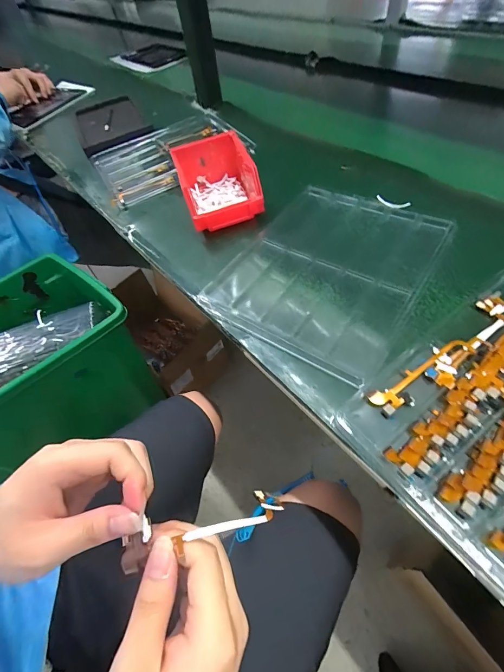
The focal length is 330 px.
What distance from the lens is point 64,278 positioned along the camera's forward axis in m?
0.810

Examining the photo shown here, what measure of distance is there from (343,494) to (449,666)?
1.670ft

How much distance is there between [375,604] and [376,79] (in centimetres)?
139.8

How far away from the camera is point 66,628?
1.101ft

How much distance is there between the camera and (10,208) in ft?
3.261

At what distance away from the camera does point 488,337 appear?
1.061 ft

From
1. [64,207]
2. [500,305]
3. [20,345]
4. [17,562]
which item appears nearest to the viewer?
[17,562]

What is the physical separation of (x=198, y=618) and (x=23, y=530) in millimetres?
111

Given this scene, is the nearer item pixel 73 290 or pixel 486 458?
pixel 486 458

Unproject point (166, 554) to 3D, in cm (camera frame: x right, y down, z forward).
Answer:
(-5.0, 12.7, 19.1)

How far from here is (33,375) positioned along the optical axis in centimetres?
58.6

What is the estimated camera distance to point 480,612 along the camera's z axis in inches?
27.04

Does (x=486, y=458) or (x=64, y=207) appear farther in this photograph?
(x=64, y=207)

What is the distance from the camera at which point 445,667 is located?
0.654 metres

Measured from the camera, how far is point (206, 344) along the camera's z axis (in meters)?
1.030

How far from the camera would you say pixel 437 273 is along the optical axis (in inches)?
15.31

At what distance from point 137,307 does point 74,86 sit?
2.443 feet

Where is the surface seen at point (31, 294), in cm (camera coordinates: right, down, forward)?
(-53.0, -10.0, 78.8)

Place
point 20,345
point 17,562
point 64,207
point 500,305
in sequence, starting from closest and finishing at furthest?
point 17,562 → point 500,305 → point 20,345 → point 64,207

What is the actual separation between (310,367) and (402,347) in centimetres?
9.8

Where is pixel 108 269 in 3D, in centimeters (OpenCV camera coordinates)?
(-52.6, -24.6, 120.2)

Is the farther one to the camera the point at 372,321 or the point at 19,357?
the point at 19,357

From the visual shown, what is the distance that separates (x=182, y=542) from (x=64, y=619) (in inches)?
10.82
